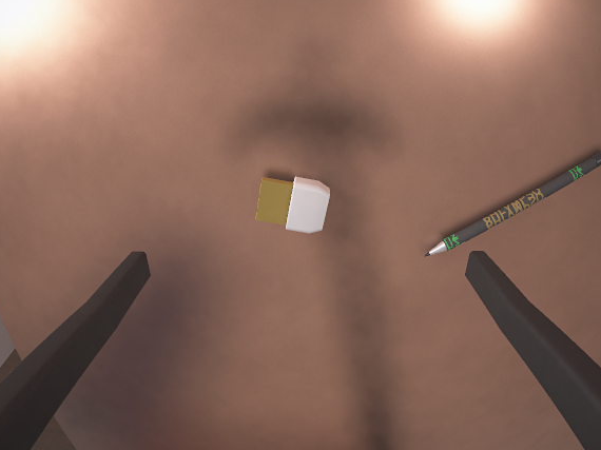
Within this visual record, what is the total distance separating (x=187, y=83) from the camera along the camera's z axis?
0.17 meters

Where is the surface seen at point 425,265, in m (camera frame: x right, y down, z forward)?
(0.073, 0.023, 0.211)

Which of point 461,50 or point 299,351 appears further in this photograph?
point 299,351

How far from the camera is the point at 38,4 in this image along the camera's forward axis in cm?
15.0

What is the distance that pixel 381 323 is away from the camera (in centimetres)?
23.0

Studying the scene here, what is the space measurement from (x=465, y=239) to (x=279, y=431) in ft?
0.71

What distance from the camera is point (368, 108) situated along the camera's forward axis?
0.575ft

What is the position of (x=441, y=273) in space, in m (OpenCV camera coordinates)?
(0.084, 0.029, 0.213)

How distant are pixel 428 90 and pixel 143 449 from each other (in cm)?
39.6

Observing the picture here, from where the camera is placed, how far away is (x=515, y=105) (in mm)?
170

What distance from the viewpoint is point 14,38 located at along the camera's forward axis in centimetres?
15.7

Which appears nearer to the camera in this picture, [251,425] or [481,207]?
[481,207]

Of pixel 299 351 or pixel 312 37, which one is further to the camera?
pixel 299 351

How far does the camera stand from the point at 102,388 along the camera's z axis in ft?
0.90

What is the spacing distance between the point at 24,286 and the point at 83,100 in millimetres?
156

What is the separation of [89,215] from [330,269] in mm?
149

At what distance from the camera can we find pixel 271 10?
0.16 m
